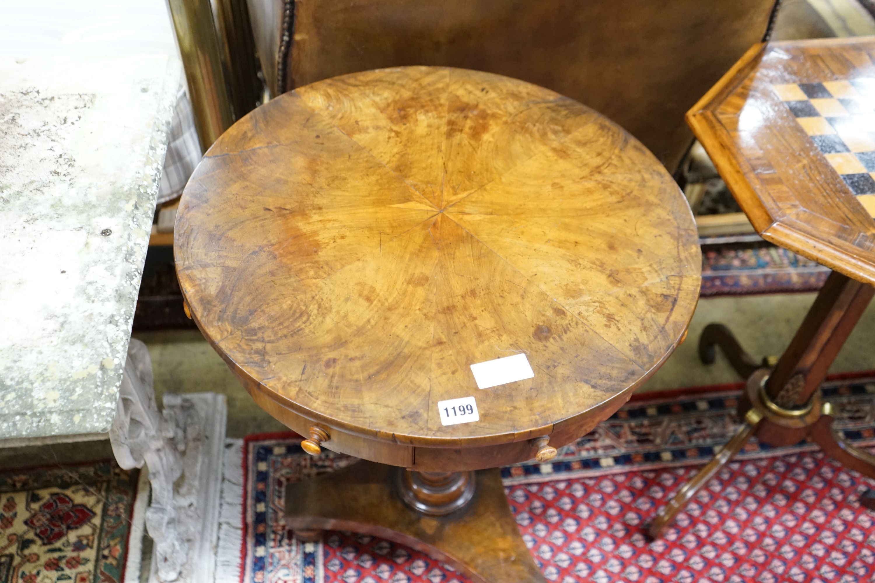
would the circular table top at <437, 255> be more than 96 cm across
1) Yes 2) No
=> 2) No
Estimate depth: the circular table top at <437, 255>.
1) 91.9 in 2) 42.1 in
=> 2) 42.1 in
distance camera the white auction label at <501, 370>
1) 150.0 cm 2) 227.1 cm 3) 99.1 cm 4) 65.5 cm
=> 3) 99.1 cm
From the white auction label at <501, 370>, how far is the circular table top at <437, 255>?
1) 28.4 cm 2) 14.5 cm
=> 2) 14.5 cm
